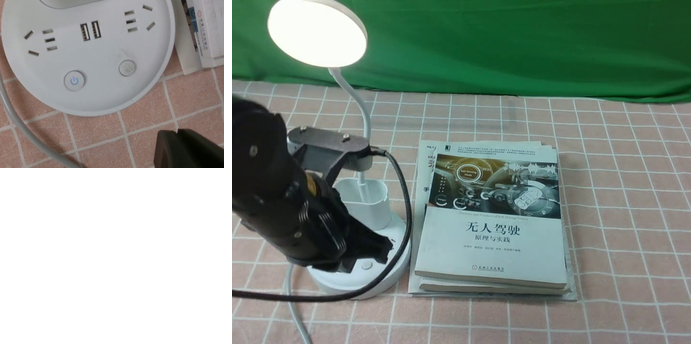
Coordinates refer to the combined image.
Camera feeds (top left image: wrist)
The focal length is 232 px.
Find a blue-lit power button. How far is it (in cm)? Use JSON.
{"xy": [74, 81], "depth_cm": 17.8}
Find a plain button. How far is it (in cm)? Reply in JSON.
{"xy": [127, 68], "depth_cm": 18.1}
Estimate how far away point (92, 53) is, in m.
0.179
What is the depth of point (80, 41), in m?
0.178
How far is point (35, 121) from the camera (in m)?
0.211
